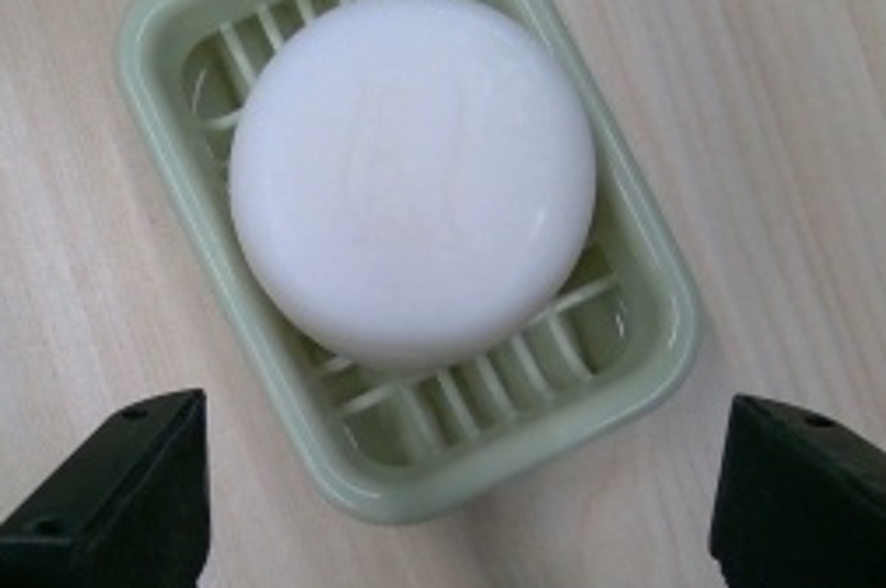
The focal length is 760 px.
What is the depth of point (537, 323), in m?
0.164
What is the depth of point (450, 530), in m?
0.179
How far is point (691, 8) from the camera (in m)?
0.180
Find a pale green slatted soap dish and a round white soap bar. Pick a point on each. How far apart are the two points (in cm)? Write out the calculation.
Pale green slatted soap dish: pixel (653, 337), depth ≈ 15.0 cm
Round white soap bar: pixel (414, 176), depth ≈ 12.7 cm
Gap in the image plane ≈ 5.4 cm
Depth gap = 15.0 - 12.7 = 2.3 cm
Total distance = √(gap in the image plane² + depth gap²) = √(5.4² + 2.3²) = 5.9 cm
